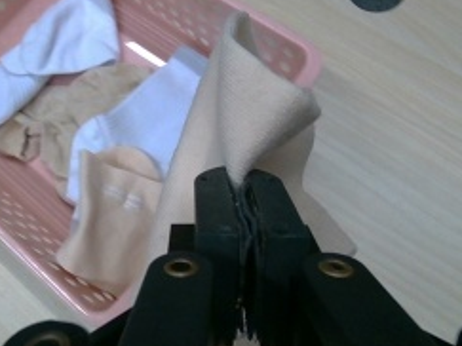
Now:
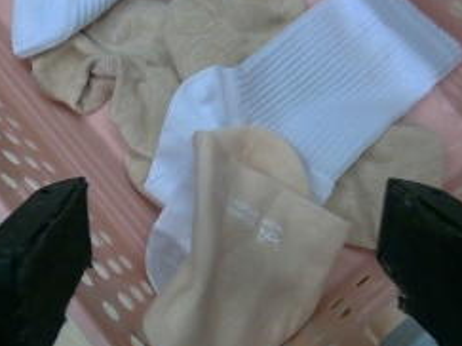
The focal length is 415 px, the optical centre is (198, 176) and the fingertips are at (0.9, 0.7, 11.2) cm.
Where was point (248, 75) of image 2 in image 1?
[113, 116]
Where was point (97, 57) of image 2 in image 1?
[29, 124]
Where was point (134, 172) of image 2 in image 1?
[59, 189]
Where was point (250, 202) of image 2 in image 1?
[118, 186]
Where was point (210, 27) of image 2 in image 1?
[93, 95]
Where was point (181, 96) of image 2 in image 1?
[79, 137]
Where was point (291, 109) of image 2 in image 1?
[146, 132]
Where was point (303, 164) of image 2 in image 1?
[153, 162]
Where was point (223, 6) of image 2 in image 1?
[101, 82]
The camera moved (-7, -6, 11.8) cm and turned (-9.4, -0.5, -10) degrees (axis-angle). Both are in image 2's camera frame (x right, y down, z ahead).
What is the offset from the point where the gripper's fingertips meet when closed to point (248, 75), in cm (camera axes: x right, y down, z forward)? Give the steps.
Match in image 1: (113, 116)
Lens distortion: small
With the camera's turn undone = (113, 116) rotated by (9.4, 0.5, 10) degrees = (132, 30)
Parallax in x = 132 − 248 = -116 px
Pixels from centre = 132 − 198 = -66 px
Depth = (focal length × move right − pixels from centre × move ahead) ÷ parallax = (415 × (-7) − (-66) × 11.8) ÷ (-116) = (-2905 − (-778.8)) ÷ (-116) = -2126.2 ÷ (-116) = 18.3 cm
Right of the camera = (x − centre x) × depth ÷ focal length = (248 − 198) × 18.3 ÷ 415 = 2.2 cm
Down from the camera = (y − centre y) × depth ÷ focal length = (75 − 176) × 18.3 ÷ 415 = -4.5 cm
Offset = (right, down, depth) − fingertips = (2.2, -4.5, 18.3) − (0.9, 0.7, 11.2) = (1.3, -5.2, 7.1) cm
Is that point where the fingertips would close? no
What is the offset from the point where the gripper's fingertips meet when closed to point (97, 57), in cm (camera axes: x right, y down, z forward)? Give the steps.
Match in image 1: (29, 124)
Lens distortion: small
With the camera's turn undone = (29, 124) rotated by (9.4, 0.5, 10) degrees = (44, 24)
Parallax in x = 44 − 97 = -53 px
Pixels from centre = 44 − 198 = -154 px
Depth = (focal length × move right − pixels from centre × move ahead) ÷ parallax = (415 × (-7) − (-154) × 11.8) ÷ (-53) = (-2905 − (-1817.2)) ÷ (-53) = -1087.8 ÷ (-53) = 20.5 cm
Right of the camera = (x − centre x) × depth ÷ focal length = (97 − 198) × 20.5 ÷ 415 = -5.0 cm
Down from the camera = (y − centre y) × depth ÷ focal length = (57 − 176) × 20.5 ÷ 415 = -5.9 cm
Offset = (right, down, depth) − fingertips = (-5.0, -5.9, 20.5) − (0.9, 0.7, 11.2) = (-5.9, -6.6, 9.3) cm
Is that point where the fingertips would close? no
